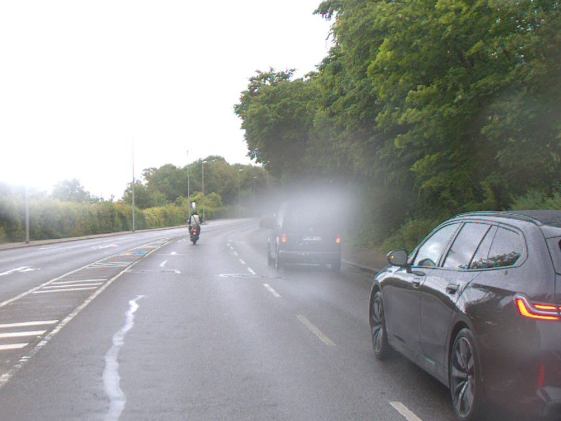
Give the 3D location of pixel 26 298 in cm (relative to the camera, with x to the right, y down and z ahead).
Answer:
(-400, 132, 1395)

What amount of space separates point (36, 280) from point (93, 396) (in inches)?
437

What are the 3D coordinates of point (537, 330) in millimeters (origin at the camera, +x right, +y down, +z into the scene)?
(1450, 650, 5302)

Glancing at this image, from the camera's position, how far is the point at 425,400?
7107mm

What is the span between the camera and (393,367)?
8.57 metres

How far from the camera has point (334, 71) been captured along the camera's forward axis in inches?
1412

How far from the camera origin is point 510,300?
5.44 m

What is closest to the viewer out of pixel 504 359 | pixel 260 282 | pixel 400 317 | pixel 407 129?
pixel 504 359

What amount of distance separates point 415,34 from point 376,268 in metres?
5.73

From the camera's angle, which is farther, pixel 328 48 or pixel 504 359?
pixel 328 48

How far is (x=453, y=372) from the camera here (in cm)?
746

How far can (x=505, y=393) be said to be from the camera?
212 inches

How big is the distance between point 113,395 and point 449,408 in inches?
99.9

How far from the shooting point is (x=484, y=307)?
17.6 ft

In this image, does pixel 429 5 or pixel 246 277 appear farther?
pixel 429 5

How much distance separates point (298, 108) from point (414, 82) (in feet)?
91.8

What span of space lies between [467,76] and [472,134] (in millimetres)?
1379

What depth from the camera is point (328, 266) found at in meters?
23.6

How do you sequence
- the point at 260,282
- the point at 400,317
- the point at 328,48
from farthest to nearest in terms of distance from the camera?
the point at 328,48 → the point at 260,282 → the point at 400,317

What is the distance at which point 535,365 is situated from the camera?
5.36 metres

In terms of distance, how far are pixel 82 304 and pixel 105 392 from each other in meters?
6.47

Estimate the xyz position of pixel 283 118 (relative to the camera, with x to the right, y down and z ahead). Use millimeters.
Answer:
(113, -5022, 51708)

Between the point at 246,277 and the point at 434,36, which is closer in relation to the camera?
the point at 246,277
